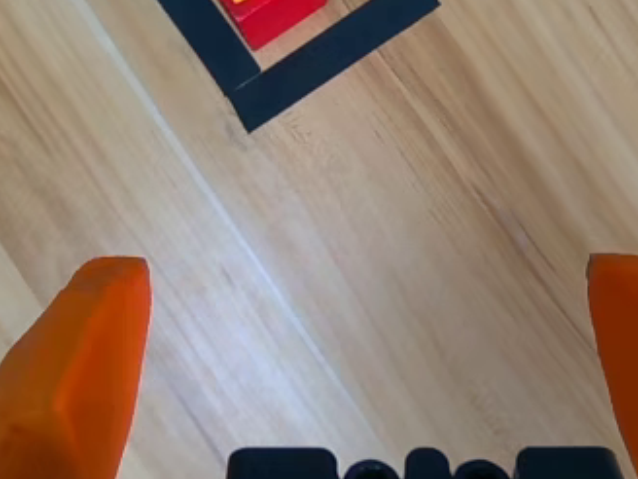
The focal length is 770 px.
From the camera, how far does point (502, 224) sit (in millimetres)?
328

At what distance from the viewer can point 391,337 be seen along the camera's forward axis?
329mm

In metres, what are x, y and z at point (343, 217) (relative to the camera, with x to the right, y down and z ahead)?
(0.011, -0.010, 0.334)

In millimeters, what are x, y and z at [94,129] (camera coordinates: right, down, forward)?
(-100, -49, 343)

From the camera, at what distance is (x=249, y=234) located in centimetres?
33.6

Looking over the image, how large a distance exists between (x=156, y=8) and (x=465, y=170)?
156 millimetres

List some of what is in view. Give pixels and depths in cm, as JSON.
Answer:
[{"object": "black-tape rectangular block", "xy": [370, 10], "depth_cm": 33.8}, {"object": "red cube", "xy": [277, 2], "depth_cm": 30.7}]

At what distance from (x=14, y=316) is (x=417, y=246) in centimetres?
18.1

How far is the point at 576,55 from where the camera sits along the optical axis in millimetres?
330

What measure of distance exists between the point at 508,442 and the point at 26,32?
11.07 inches

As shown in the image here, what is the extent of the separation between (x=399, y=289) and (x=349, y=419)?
0.198ft

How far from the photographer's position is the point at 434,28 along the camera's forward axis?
335 millimetres

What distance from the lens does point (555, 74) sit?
0.33m

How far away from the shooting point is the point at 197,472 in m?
0.33

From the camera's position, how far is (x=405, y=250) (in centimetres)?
33.1
